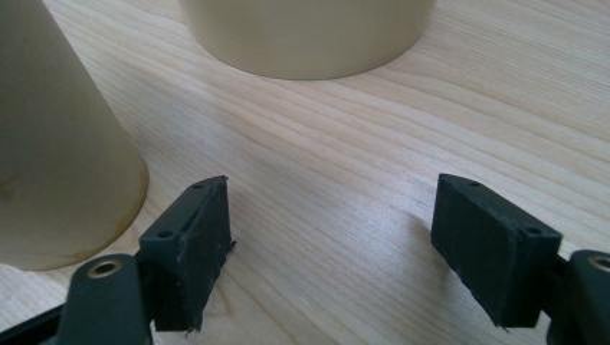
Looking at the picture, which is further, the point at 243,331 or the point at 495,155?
the point at 495,155

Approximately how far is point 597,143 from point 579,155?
12 mm

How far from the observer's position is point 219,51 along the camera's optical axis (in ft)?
0.476

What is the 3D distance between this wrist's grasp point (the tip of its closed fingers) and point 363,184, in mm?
14

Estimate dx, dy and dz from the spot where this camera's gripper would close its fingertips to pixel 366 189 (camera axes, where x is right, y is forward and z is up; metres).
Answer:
(0.014, 0.004, 0.000)

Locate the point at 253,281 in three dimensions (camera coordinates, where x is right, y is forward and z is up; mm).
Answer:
(-16, 100, -35)

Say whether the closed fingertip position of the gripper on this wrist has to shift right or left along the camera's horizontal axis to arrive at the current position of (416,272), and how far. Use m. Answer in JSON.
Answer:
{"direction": "right", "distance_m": 0.028}

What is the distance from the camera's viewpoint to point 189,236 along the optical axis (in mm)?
64

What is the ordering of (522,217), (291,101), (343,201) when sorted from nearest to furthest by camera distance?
1. (522,217)
2. (343,201)
3. (291,101)

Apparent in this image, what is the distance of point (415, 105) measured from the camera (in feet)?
0.446

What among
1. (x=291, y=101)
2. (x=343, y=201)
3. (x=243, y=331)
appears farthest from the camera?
(x=291, y=101)

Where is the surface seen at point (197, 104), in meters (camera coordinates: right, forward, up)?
(-0.047, 0.138, 0.030)

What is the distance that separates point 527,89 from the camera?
0.460 feet

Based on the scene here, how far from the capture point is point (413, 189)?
0.116m

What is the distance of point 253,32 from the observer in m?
0.126

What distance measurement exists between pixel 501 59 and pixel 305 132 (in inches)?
4.10

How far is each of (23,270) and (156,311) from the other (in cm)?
7.1

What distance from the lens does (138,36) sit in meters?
0.161

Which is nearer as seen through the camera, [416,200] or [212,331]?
[212,331]

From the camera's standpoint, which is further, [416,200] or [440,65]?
[440,65]

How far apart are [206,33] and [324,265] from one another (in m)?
0.114

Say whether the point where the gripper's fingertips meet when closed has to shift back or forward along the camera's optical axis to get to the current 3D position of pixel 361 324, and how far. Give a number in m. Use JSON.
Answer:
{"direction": "back", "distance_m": 0.018}

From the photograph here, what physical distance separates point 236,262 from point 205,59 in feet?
0.331

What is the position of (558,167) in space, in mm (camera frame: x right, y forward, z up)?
(99, 120, 2)

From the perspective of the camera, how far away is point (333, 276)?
10.1 cm

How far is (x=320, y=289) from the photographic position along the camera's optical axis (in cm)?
9.9
